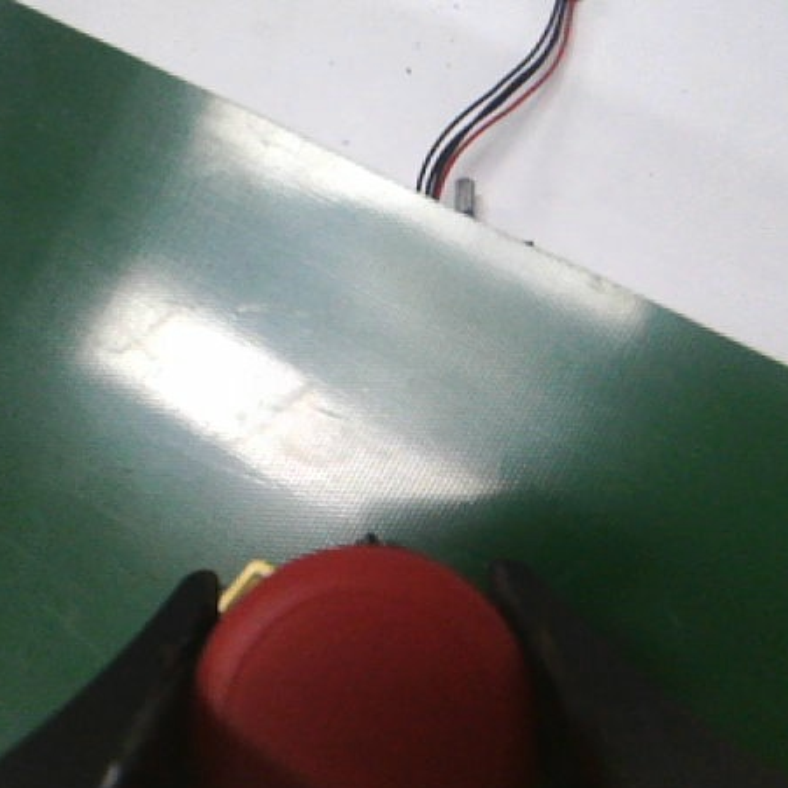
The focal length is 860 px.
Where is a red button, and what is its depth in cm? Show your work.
Location: (365, 708)
Opposite edges: (197, 693), (529, 693)
Apparent size = 529 − 197 = 332 px
Real size ≈ 3.3 cm
Depth = focal length × real size / apparent size = 860 × 3.3 / 332 = 8.5 cm
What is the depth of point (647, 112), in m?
0.249
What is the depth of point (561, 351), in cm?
16.9
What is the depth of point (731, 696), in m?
0.156
